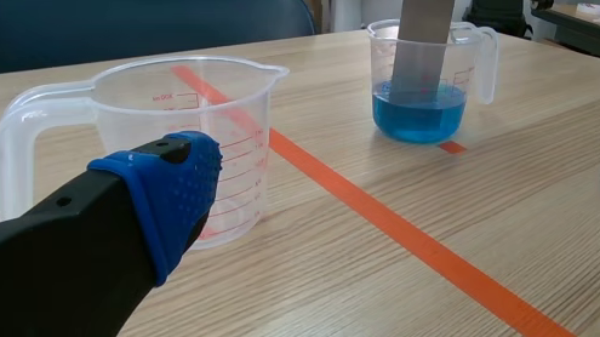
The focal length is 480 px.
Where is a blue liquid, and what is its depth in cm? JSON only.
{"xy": [426, 119], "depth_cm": 38.2}
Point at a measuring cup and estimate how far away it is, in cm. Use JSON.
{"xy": [420, 85], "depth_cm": 36.6}
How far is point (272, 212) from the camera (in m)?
0.296
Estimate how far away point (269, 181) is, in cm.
33.2
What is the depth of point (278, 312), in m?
0.223
